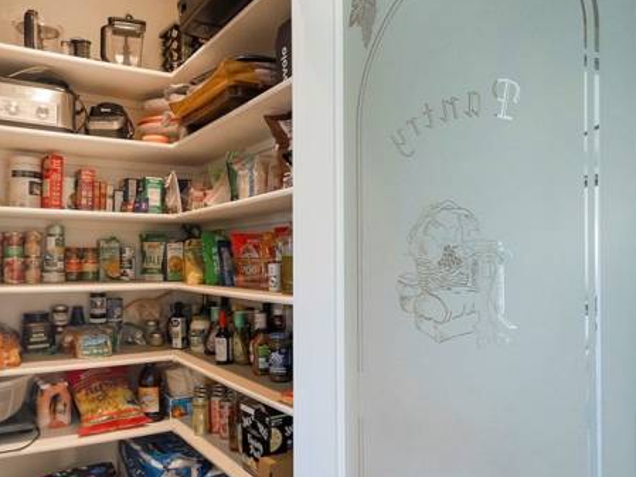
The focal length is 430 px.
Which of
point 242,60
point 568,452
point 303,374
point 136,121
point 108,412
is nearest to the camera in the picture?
point 568,452

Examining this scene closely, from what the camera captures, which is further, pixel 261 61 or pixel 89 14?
pixel 89 14

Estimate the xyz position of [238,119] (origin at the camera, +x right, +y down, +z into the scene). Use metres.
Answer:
(-0.30, -0.42, 1.53)

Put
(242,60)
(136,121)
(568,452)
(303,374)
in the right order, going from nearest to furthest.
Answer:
(568,452), (303,374), (242,60), (136,121)

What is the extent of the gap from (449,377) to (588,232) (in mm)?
274

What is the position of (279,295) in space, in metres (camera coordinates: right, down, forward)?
(-0.13, 0.18, 1.34)

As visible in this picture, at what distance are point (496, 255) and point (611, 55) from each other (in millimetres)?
253

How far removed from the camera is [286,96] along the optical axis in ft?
4.35

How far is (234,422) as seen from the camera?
1.67 meters

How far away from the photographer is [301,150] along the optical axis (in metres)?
1.05

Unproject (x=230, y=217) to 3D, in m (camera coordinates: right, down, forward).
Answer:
(-0.41, -0.09, 1.92)

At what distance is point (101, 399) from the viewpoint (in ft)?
5.88

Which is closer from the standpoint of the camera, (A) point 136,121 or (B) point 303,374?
(B) point 303,374

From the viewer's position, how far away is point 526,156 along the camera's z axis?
0.61m

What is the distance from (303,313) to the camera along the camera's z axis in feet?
3.31

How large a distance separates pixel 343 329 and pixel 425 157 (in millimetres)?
367

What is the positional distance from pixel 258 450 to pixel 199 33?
1601 mm

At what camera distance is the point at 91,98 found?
200 cm

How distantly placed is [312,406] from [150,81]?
166 centimetres

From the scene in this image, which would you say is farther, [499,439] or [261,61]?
[261,61]

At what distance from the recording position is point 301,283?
1024 mm

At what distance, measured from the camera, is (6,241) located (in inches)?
64.1

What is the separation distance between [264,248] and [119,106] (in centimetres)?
101
